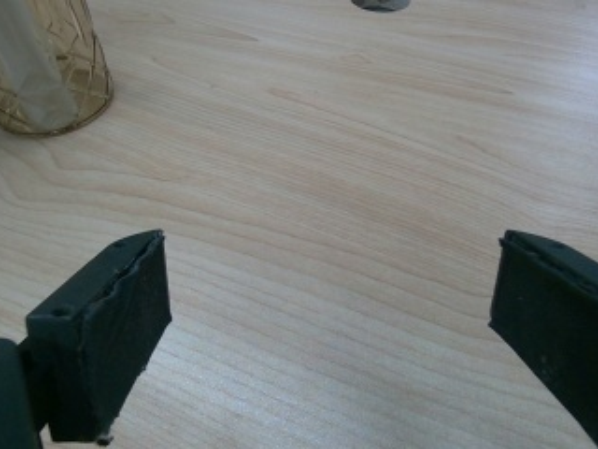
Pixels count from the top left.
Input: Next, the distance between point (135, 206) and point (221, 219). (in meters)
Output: 0.044 m
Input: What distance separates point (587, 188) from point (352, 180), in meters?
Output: 0.119 m
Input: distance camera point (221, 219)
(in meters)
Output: 0.191 m
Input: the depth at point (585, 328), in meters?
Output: 0.072 m
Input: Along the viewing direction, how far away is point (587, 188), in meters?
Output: 0.205 m
